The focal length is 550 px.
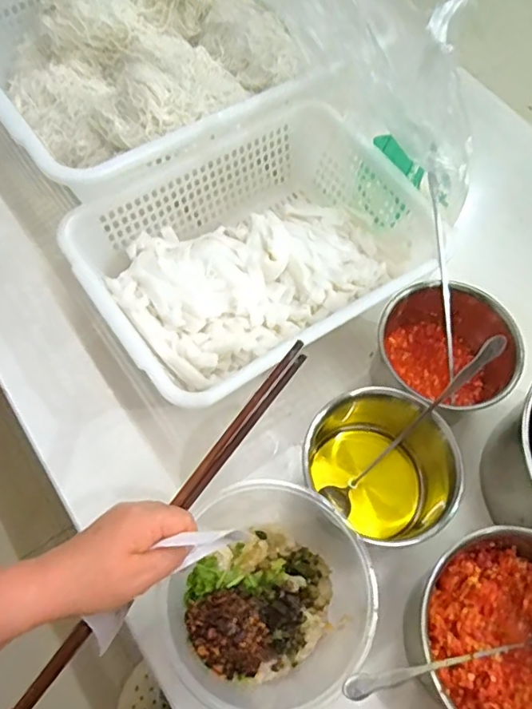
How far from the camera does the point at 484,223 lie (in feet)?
2.437

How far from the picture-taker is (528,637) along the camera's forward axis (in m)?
0.481

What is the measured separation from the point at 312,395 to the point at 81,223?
31.0 centimetres

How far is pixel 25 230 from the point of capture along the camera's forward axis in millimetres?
710

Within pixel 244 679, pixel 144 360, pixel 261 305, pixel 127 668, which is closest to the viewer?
pixel 244 679

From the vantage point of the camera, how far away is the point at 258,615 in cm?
45.5

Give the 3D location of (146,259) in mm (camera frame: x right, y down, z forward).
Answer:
(-131, -104, 608)

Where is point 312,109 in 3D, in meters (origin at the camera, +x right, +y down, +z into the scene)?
(0.056, -0.292, 0.660)

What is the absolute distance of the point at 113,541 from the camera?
38.9 centimetres

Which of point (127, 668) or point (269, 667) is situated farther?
point (127, 668)

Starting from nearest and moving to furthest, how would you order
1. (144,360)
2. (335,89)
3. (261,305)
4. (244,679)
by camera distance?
(244,679)
(144,360)
(261,305)
(335,89)

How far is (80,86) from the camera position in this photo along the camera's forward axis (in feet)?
2.411

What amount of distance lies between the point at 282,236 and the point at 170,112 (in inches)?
7.73

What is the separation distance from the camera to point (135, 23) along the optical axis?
2.454 feet

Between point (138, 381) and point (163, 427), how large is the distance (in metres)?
0.060

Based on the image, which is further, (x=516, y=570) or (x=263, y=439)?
(x=263, y=439)

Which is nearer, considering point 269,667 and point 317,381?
point 269,667

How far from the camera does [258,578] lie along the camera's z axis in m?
0.487

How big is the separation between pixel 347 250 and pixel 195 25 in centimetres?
43.8

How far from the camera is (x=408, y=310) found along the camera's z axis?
63.1 centimetres

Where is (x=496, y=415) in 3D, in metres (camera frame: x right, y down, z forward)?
(0.247, 0.066, 0.594)

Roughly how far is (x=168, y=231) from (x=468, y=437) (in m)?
0.412

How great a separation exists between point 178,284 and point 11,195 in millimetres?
330
